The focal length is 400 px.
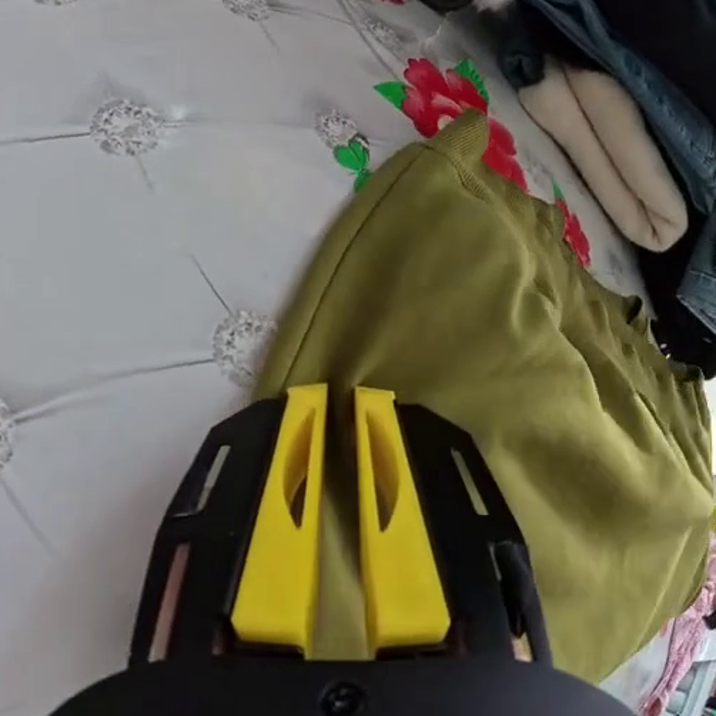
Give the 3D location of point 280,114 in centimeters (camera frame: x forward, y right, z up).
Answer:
(17.9, -3.8, 12.2)

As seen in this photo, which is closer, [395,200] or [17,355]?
[17,355]

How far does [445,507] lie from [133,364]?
4.44 inches

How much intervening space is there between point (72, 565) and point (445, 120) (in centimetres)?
32.6

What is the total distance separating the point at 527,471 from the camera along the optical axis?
203 millimetres

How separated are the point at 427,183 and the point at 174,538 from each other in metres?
0.20

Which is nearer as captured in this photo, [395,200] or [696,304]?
[395,200]

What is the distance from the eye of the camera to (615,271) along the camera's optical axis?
397 millimetres

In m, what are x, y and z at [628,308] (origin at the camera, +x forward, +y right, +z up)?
(0.370, 0.287, 0.057)

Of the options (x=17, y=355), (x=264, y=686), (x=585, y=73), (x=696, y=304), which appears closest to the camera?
(x=264, y=686)

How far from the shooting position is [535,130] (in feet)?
1.12

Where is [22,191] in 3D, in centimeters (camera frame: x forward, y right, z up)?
(11.0, -12.3, 6.4)

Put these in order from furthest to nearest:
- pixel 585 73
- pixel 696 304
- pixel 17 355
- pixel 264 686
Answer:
pixel 696 304 > pixel 585 73 > pixel 17 355 > pixel 264 686

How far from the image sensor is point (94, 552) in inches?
4.26

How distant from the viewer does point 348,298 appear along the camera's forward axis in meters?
0.18

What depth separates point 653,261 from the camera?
42.1 centimetres

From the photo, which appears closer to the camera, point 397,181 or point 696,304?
point 397,181

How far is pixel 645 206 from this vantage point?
0.35 metres

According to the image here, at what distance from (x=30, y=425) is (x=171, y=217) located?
0.304 feet

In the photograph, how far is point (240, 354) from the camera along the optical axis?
5.96 inches

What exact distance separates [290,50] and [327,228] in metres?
0.12

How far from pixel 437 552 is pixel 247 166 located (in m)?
0.17

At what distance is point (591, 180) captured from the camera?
1.212 ft
